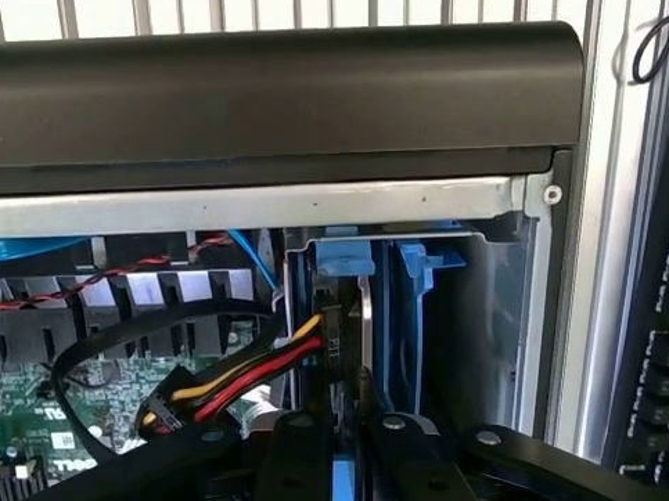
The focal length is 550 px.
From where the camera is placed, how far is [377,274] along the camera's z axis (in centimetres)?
20.8

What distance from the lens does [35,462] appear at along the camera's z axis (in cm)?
32.5

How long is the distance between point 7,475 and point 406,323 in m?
0.270

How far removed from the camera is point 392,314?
8.43 inches

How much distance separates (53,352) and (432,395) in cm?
17.0

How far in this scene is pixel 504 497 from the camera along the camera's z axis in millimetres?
101

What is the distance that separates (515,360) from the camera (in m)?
0.175

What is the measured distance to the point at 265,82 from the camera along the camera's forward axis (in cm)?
13.1

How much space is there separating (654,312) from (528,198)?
0.786ft

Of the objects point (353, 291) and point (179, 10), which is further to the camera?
point (179, 10)

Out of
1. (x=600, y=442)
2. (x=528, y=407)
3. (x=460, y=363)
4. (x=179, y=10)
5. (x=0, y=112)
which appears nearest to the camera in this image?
(x=0, y=112)

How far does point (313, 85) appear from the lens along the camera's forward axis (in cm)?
13.2

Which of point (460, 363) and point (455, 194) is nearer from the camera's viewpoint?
point (455, 194)

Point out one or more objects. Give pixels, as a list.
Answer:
- blue-framed disk (342,497)

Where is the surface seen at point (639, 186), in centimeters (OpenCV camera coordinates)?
(18.1, -3.9, 33.4)

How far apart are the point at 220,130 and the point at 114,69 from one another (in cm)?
3.0

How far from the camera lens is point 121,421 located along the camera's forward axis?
328mm

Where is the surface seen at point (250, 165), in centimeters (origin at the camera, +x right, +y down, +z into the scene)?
(-2.1, -2.2, 13.6)
